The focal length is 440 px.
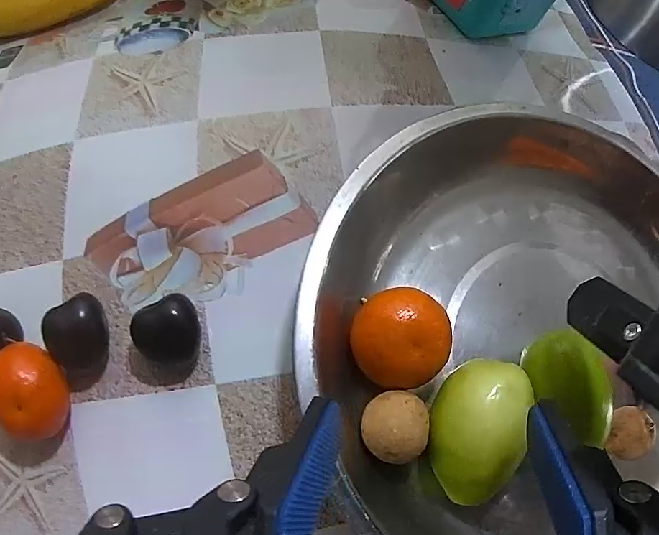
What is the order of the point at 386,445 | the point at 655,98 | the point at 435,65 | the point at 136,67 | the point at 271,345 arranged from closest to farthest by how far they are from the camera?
the point at 386,445, the point at 271,345, the point at 136,67, the point at 435,65, the point at 655,98

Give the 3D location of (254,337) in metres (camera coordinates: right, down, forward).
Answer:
(-0.030, 0.026, 0.167)

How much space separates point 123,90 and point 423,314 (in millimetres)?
186

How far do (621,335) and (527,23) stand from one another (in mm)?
240

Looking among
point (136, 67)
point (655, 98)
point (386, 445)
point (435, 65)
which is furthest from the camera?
point (655, 98)

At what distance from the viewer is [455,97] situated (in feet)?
0.722

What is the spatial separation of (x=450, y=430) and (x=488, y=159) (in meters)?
0.124

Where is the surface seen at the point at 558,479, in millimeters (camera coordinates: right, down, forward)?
(45, 44, 74)

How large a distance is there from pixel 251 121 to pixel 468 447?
167mm

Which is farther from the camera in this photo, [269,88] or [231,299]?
[269,88]

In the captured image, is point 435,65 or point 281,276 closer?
point 281,276

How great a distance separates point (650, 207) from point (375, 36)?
183 mm

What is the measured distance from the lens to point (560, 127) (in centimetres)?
18.4

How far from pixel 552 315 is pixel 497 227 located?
0.049 m

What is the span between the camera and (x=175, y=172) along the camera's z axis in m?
0.187

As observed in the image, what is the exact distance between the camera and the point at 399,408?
0.454ft

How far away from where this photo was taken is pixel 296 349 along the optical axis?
0.135 metres

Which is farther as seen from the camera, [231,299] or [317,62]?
[317,62]

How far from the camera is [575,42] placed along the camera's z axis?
26.4 centimetres

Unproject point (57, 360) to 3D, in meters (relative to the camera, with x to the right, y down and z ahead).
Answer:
(-0.104, 0.032, 0.140)

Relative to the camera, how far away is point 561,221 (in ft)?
0.651

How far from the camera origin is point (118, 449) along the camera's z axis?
14.6 cm

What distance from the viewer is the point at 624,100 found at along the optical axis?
244mm
